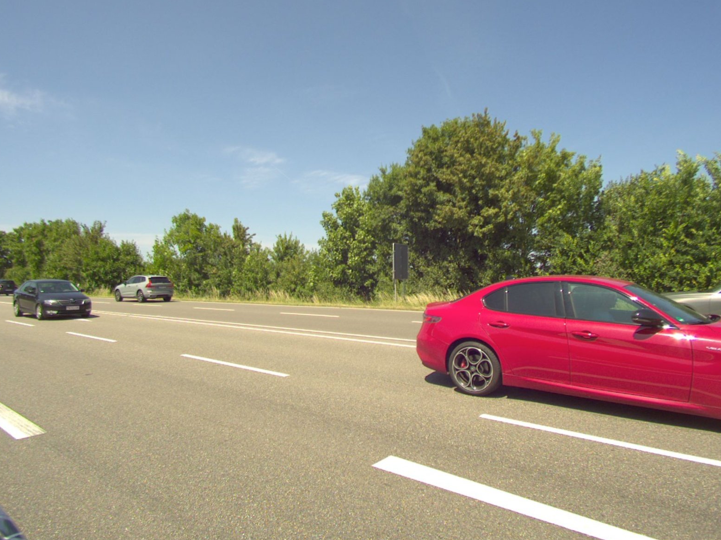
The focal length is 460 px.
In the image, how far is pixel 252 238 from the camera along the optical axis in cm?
3586

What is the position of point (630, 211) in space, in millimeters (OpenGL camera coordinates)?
(11140, 2345, -19524)

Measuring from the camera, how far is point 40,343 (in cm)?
1049

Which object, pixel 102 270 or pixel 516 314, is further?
pixel 102 270

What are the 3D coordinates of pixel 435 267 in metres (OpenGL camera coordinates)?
(3.84, 0.14, -23.78)

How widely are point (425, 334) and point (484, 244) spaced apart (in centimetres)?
1691

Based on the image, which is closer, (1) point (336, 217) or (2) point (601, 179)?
(2) point (601, 179)

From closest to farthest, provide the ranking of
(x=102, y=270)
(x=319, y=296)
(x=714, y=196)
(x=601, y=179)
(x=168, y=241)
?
1. (x=714, y=196)
2. (x=601, y=179)
3. (x=319, y=296)
4. (x=168, y=241)
5. (x=102, y=270)

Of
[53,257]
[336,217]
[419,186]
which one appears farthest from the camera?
[53,257]

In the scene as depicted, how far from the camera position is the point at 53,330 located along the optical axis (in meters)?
13.3

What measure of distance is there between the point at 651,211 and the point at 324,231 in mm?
16821

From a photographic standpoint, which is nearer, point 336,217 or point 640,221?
point 640,221

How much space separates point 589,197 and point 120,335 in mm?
17647

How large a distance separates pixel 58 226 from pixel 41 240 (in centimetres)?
675

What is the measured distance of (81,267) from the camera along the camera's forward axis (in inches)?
1892

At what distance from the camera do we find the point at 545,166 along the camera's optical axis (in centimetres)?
2296

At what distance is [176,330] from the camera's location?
42.9ft

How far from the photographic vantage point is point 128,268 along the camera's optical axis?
4621 cm

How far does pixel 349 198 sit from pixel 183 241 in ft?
51.6

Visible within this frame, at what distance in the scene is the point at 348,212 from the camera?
2679 centimetres

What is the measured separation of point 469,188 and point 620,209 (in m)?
6.09

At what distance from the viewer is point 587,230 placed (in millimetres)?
19434

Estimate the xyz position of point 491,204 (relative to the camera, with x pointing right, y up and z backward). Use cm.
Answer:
(626, 303, -2233)
